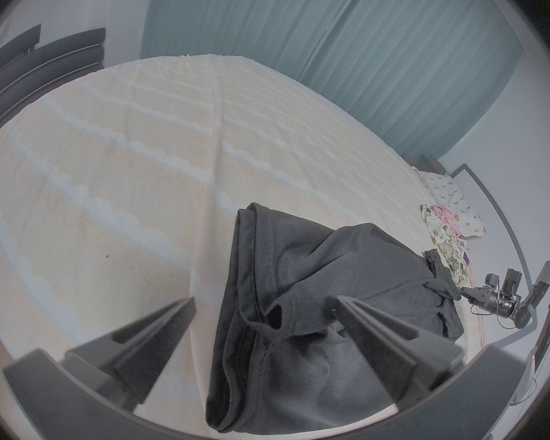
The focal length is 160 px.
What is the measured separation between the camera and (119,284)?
0.07 meters

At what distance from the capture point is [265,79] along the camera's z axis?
52.9 cm

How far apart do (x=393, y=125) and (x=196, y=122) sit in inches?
70.88

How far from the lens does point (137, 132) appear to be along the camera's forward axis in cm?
13.9

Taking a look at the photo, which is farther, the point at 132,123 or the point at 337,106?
the point at 337,106

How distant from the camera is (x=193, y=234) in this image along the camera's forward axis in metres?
0.12

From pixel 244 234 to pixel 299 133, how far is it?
0.893 ft

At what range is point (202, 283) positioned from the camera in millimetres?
100

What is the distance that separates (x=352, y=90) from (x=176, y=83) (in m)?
1.49

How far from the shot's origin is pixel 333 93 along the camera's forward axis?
1.17 meters

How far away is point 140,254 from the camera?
3.47 inches

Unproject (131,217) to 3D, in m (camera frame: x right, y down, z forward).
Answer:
(-0.107, -0.002, 0.096)

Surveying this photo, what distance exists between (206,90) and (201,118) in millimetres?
139

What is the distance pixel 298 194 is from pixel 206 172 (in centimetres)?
11.0

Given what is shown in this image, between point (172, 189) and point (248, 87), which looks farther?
point (248, 87)

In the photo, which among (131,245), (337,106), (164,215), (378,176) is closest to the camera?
(131,245)

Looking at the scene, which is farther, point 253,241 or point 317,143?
point 317,143

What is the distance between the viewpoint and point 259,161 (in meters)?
0.20

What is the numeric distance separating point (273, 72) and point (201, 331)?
1.14 metres

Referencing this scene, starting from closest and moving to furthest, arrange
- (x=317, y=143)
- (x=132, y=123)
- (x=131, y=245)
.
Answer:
(x=131, y=245) < (x=132, y=123) < (x=317, y=143)

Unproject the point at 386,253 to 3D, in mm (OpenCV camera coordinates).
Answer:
(145, 43, 186)

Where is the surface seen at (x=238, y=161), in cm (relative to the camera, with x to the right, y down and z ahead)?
(-4.2, -6.9, 18.2)

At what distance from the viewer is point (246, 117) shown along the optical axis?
9.98 inches
